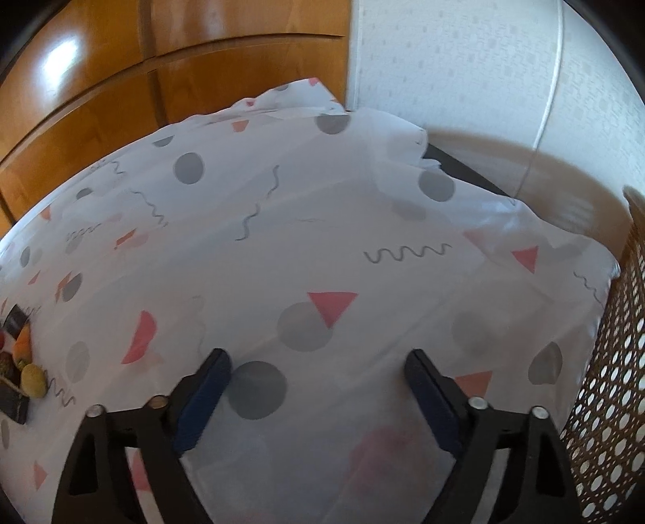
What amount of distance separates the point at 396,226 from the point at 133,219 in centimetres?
24.3

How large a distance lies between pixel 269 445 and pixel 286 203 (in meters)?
0.166

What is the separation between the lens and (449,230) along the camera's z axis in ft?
0.587

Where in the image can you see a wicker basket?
(605, 403)

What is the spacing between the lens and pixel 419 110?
33.9 cm

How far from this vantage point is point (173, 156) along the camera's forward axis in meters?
0.185

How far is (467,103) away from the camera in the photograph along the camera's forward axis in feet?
0.839

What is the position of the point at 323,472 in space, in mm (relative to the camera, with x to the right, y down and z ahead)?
(3, 81, 82)

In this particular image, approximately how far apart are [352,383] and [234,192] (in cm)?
17.8

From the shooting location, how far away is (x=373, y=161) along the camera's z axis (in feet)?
0.639

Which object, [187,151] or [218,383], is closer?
[218,383]

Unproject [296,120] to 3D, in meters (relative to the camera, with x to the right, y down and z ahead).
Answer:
(-0.018, -0.139, 0.182)

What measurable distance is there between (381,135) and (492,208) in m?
0.114

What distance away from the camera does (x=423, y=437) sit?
90 mm

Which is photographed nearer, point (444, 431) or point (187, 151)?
point (444, 431)

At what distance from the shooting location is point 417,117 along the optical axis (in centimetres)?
35.0

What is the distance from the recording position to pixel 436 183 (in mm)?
173

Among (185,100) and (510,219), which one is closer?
(510,219)
